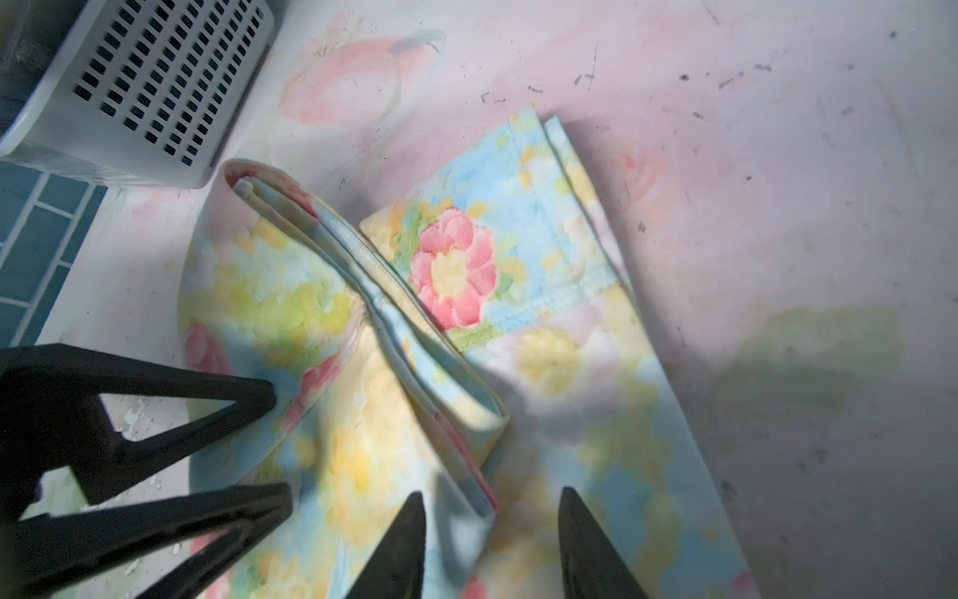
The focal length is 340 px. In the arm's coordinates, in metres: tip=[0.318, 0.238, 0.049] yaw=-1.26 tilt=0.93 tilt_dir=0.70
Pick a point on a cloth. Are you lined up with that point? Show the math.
Cloth: at (467, 323)
Spot straight below the gripper: (520, 494)
Offset right in the image ≈ -0.014 m
Offset up in the image ≈ 0.057 m
Image right, in the arm's axes = (cos(yaw), sin(yaw)) = (cos(-1.26), sin(-1.26)) = (0.306, -0.952)
Image up, in the arm's axes = (-sin(yaw), cos(yaw)) = (0.952, 0.306)
Move = offset right * image right + offset up * image up = -0.014 * (0.306, -0.952) + 0.057 * (0.952, 0.306) = (0.050, 0.031) m
New position = tip + move = (0.318, 0.238) + (0.050, 0.031) = (0.368, 0.269) m
Length of the move = sqrt(0.050^2 + 0.031^2) = 0.059 m
Lined up (within 0.02 m)? 0.059 >= 0.02, so no
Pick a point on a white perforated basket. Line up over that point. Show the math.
White perforated basket: at (124, 117)
Spot straight below the gripper: (520, 494)
Offset right in the image ≈ -0.288 m
Offset up in the image ≈ 0.241 m
Image right, in the arm's axes = (cos(yaw), sin(yaw)) = (cos(-1.26), sin(-1.26)) = (0.306, -0.952)
Image up, in the arm's axes = (-sin(yaw), cos(yaw)) = (0.952, 0.306)
Move = offset right * image right + offset up * image up = -0.288 * (0.306, -0.952) + 0.241 * (0.952, 0.306) = (0.141, 0.348) m
New position = tip + move = (0.318, 0.238) + (0.141, 0.348) = (0.459, 0.586) m
Length of the move = sqrt(0.141^2 + 0.348^2) = 0.375 m
Lined up before moving (within 0.02 m)? 0.375 >= 0.02, so no
